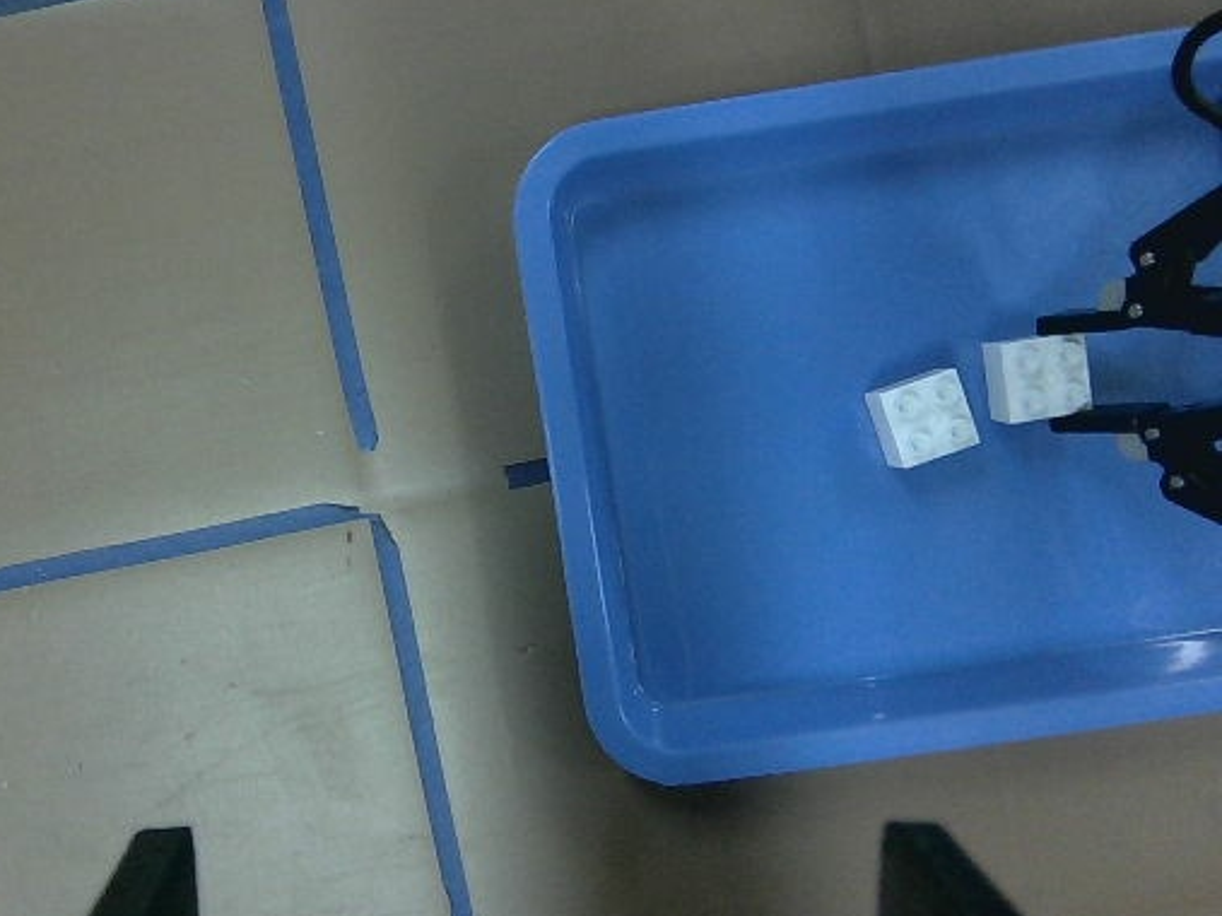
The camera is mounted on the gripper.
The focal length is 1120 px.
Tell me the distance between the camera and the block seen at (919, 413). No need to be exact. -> From the lens, the block seen at (919, 413) is about 18 inches away.
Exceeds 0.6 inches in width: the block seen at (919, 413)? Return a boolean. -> True
